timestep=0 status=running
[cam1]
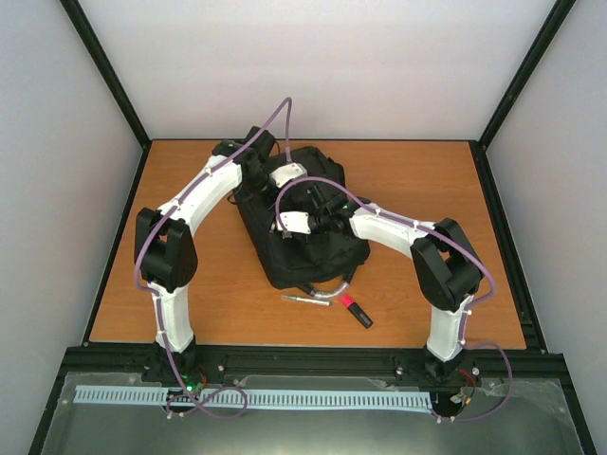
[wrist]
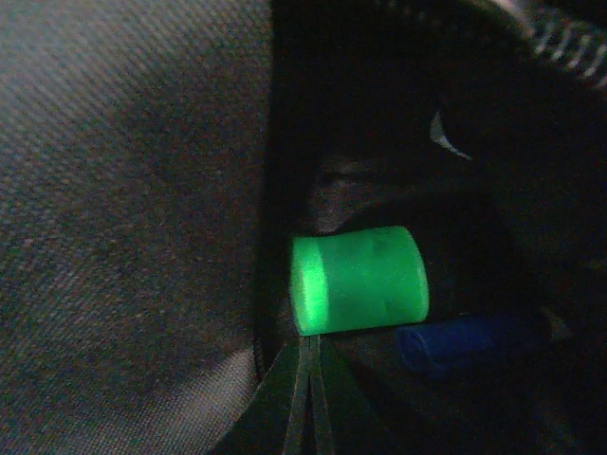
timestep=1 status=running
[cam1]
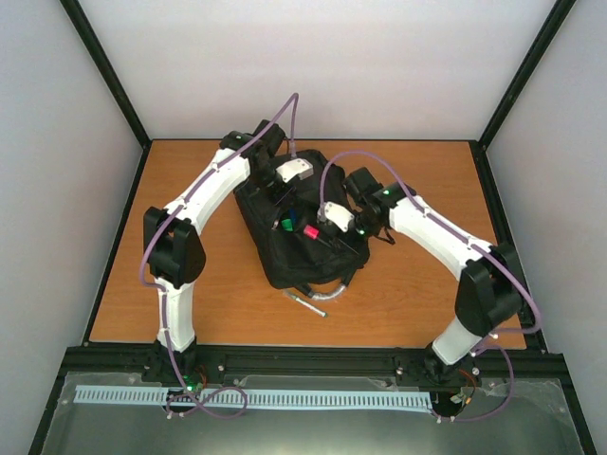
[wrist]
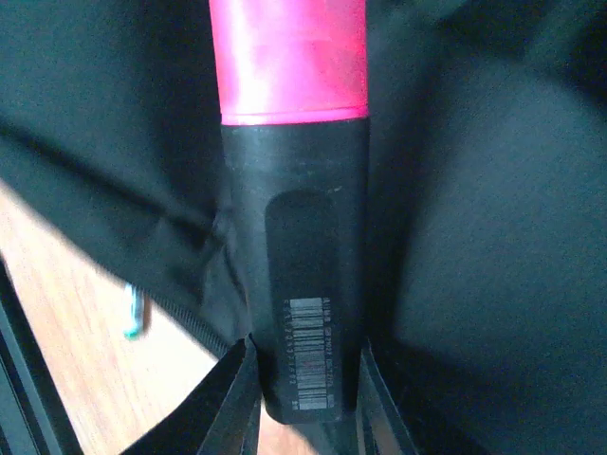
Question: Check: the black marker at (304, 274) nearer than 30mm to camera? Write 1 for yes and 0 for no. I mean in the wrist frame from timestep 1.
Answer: 0

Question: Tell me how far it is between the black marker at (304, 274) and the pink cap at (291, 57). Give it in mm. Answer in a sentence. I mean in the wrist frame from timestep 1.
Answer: The vector from the black marker at (304, 274) to the pink cap at (291, 57) has a length of 39mm.

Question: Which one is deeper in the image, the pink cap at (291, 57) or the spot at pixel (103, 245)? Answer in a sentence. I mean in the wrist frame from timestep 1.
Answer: Seen from the camera, of the spot at pixel (103, 245) and the pink cap at (291, 57) the further one is the spot at pixel (103, 245).

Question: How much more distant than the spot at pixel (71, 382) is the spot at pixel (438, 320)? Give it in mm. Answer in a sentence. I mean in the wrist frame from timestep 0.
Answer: Compared with the spot at pixel (71, 382), the spot at pixel (438, 320) is farther from the lens by 25mm.

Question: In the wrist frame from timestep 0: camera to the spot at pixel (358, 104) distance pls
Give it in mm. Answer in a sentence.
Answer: The spot at pixel (358, 104) has a depth from the camera of 107mm.

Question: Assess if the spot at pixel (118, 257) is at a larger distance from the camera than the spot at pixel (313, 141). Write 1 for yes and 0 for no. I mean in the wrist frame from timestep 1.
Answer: 1

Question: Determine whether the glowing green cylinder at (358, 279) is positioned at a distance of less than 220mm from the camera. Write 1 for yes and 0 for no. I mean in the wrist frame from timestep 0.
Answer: 1

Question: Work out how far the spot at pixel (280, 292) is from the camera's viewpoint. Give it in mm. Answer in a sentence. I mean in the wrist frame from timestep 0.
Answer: The scene depth at the spot at pixel (280, 292) is 113mm.

